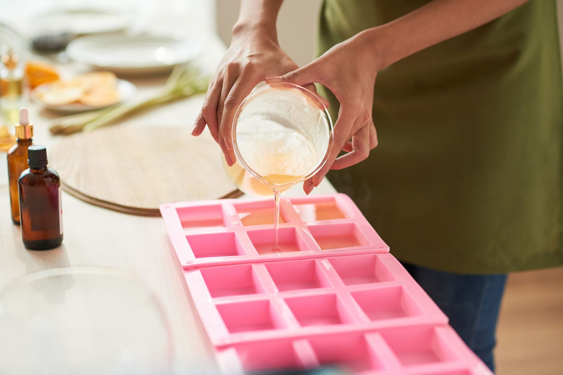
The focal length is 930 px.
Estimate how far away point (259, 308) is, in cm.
87.9
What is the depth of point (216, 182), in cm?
116.5
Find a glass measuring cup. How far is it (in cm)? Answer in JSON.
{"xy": [279, 139], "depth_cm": 104.9}
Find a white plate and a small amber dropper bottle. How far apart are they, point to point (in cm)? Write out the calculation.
White plate: at (132, 53), depth ~ 167.3 cm
Small amber dropper bottle: at (19, 159), depth ~ 103.5 cm
Offset across the image ~ 21.3 cm
Depth offset = 167.3 - 103.5 = 63.8 cm
Straight-line distance = sqrt(offset across the image**2 + depth offset**2) = sqrt(21.3**2 + 63.8**2) = 67.3 cm
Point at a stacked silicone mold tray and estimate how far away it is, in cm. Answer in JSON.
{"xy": [257, 229], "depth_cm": 100.7}
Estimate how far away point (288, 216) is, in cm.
104.8
